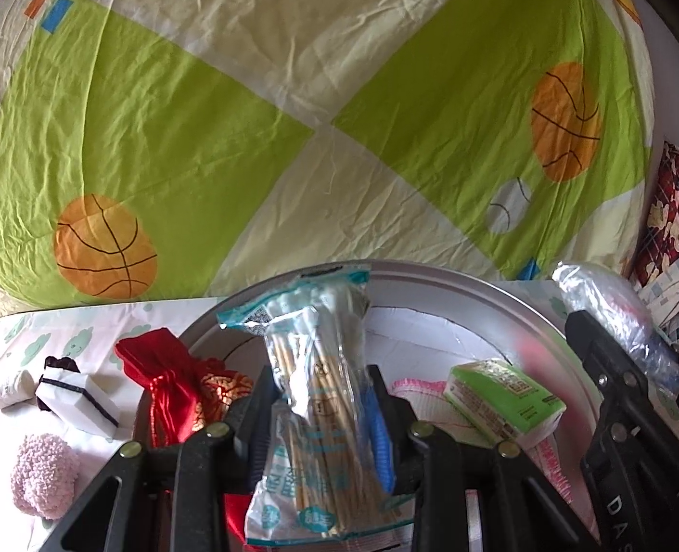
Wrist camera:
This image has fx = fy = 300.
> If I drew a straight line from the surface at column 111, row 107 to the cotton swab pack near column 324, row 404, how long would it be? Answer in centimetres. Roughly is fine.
Around 28 centimeters.
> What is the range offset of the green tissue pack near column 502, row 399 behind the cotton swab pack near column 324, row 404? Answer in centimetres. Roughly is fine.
Around 4 centimeters.
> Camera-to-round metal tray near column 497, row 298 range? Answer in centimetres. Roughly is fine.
Around 21 centimeters.
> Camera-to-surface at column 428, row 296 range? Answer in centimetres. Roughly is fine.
Around 25 centimeters.
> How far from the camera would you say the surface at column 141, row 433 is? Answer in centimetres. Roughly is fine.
Around 10 centimeters.
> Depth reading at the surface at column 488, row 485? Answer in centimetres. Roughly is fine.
Around 6 centimeters.
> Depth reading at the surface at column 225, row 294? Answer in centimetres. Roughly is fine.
Around 32 centimeters.
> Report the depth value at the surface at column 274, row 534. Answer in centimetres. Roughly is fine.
Around 7 centimeters.
